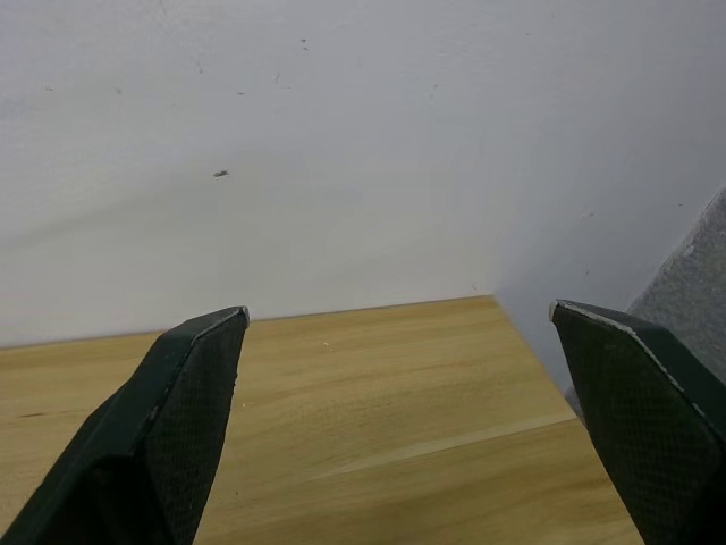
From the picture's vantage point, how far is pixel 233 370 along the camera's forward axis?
9.4 cm

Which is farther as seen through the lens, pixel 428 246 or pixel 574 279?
pixel 574 279

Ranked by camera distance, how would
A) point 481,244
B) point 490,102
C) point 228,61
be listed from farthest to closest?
1. point 481,244
2. point 490,102
3. point 228,61

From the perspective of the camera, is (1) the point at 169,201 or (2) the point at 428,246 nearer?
(1) the point at 169,201

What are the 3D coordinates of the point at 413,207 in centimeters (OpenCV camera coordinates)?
(3.1, -4.2, 27.3)

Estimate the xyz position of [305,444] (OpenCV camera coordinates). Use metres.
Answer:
(-0.028, 0.083, 0.218)

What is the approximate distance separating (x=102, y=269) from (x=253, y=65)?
13.4cm

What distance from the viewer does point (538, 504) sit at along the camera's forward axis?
217 millimetres

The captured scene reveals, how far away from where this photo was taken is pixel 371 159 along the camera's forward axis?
243mm

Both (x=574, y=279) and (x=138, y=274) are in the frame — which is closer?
(x=138, y=274)

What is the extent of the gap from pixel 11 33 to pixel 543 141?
26.7cm

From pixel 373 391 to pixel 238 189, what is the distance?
13.3cm

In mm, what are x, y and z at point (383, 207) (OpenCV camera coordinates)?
(13, -41, 266)

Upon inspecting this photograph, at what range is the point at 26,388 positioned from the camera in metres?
0.214

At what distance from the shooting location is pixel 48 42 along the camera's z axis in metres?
0.167

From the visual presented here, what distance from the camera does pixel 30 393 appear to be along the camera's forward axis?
0.697ft

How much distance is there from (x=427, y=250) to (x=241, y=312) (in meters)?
0.214

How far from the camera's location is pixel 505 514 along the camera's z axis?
0.210 meters

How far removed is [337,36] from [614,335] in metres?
0.178

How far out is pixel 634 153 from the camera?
302 mm

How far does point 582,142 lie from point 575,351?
235mm

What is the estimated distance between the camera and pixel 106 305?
249 millimetres

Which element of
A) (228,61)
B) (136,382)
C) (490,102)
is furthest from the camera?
(490,102)
